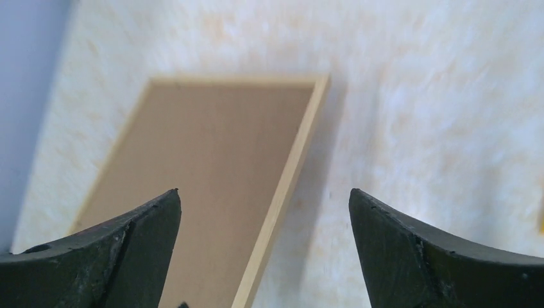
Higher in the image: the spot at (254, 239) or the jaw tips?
the jaw tips

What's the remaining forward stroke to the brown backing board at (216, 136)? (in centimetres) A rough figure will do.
27

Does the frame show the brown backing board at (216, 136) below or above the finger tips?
above

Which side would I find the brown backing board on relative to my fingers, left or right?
left

